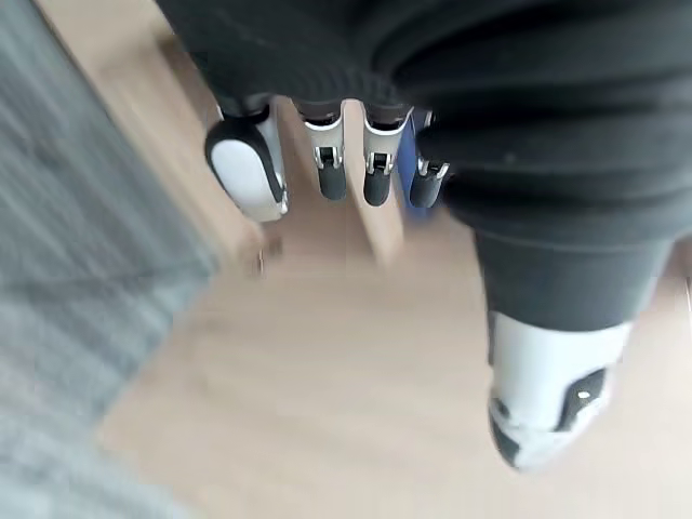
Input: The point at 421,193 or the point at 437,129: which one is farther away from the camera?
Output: the point at 421,193
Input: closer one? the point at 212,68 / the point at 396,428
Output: the point at 212,68
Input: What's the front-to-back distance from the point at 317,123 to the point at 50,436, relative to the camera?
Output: 42.5cm
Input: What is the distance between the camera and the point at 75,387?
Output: 58.5cm
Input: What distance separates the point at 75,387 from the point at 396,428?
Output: 57.3cm
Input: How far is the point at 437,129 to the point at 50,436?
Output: 77.3cm
